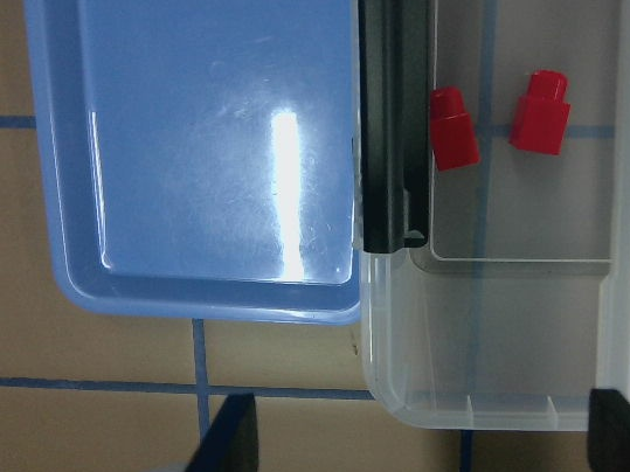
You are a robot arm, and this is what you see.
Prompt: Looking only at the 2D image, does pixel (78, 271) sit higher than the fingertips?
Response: Yes.

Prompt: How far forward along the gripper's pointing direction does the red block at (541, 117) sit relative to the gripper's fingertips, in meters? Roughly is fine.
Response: 0.24 m or so.

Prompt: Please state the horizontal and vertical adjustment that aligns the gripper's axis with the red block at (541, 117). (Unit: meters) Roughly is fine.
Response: You'd go 0.10 m to the right and 0.10 m up.

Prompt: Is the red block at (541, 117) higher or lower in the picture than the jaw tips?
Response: In the picture, the red block at (541, 117) appears higher than the jaw tips.

